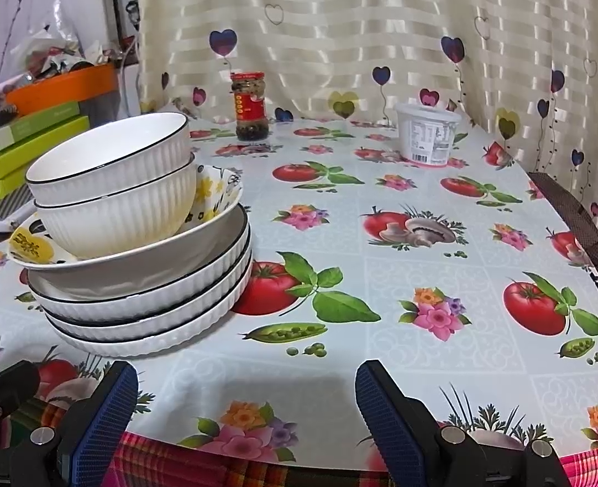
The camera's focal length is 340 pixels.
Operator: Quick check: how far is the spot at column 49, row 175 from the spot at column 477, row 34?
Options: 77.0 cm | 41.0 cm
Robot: 77.0 cm
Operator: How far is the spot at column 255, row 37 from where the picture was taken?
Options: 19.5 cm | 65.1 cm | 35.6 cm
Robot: 65.1 cm
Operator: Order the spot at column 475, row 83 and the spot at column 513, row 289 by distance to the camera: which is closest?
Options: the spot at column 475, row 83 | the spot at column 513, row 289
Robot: the spot at column 513, row 289
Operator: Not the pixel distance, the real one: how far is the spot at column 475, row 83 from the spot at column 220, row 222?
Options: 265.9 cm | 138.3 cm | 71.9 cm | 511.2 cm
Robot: 71.9 cm
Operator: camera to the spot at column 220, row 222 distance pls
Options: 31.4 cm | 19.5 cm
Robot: 19.5 cm
